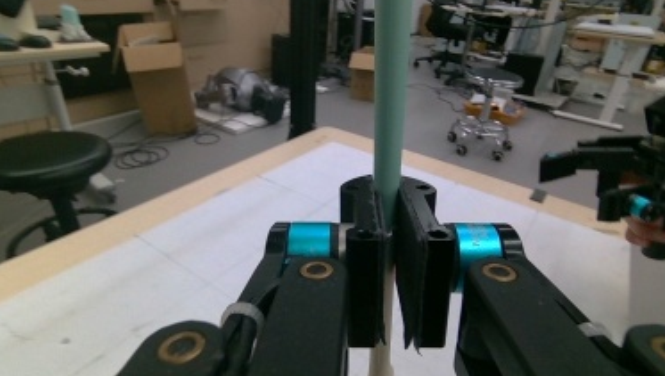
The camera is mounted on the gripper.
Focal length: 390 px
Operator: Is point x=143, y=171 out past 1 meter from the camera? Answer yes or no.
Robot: Yes
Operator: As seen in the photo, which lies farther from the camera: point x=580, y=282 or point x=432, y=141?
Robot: Point x=432, y=141
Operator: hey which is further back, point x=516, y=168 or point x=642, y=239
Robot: Point x=516, y=168
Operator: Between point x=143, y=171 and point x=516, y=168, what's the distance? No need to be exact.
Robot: 2.0 meters
